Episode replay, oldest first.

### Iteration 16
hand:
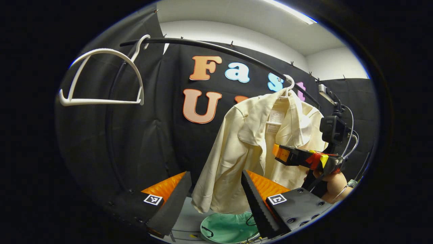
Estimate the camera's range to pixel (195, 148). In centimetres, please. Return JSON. {"answer_cm": 96}
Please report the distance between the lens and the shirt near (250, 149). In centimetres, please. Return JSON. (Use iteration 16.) {"answer_cm": 31}

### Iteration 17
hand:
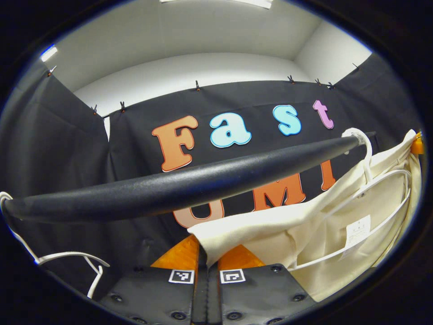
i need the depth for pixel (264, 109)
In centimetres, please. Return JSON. {"answer_cm": 77}
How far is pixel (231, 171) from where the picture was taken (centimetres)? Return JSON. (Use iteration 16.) {"answer_cm": 34}
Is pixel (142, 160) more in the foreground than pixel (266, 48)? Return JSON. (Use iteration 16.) {"answer": true}
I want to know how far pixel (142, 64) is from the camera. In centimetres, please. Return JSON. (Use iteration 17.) {"answer_cm": 99}
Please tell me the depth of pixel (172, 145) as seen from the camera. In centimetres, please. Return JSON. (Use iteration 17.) {"answer_cm": 75}
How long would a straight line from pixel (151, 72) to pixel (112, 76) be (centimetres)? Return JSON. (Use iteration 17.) {"answer_cm": 54}
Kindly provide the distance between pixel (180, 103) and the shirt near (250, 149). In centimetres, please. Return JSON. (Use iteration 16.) {"answer_cm": 77}
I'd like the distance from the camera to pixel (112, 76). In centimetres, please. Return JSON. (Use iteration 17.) {"answer_cm": 98}
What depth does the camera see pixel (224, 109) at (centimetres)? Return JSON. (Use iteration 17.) {"answer_cm": 79}
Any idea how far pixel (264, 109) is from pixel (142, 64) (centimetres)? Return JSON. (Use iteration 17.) {"answer_cm": 132}
